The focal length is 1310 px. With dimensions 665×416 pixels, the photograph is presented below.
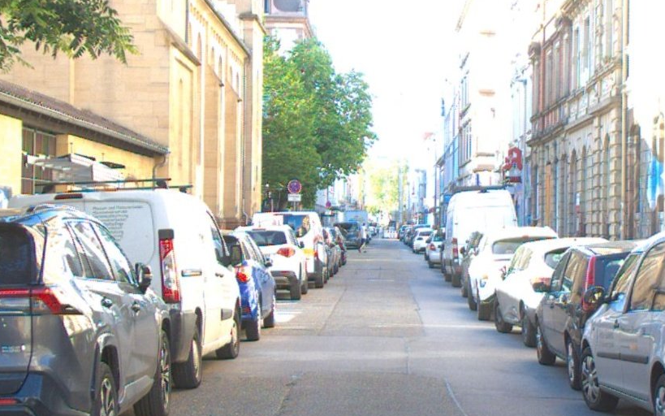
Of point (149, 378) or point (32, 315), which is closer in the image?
point (32, 315)

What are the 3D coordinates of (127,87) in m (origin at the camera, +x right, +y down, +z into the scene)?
(-5.78, -3.24, 37.45)

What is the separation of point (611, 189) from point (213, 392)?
21053 mm

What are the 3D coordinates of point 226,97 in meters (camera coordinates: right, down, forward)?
(-4.33, -4.30, 54.01)

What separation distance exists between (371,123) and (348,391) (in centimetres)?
6567

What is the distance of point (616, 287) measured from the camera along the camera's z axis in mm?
11315

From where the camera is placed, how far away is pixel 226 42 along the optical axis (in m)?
53.5

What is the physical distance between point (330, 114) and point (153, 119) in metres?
42.0

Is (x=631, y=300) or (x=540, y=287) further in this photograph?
(x=540, y=287)

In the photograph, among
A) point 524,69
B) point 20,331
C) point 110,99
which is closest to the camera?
point 20,331

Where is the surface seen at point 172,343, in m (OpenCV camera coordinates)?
(-1.35, 1.09, 11.17)

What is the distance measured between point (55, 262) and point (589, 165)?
31102 millimetres

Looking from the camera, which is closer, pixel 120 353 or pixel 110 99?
pixel 120 353

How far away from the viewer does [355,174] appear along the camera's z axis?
7783cm

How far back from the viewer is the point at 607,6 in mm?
34174

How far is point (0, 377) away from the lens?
24.1ft

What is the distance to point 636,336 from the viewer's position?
1004 centimetres

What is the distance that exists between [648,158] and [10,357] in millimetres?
23817

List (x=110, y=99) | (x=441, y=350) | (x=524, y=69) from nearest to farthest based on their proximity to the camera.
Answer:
1. (x=441, y=350)
2. (x=110, y=99)
3. (x=524, y=69)

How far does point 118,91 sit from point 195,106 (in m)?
4.82

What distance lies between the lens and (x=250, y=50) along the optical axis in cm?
6050

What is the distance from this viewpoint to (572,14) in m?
40.7

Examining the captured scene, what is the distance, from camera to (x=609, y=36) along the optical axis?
34.2m
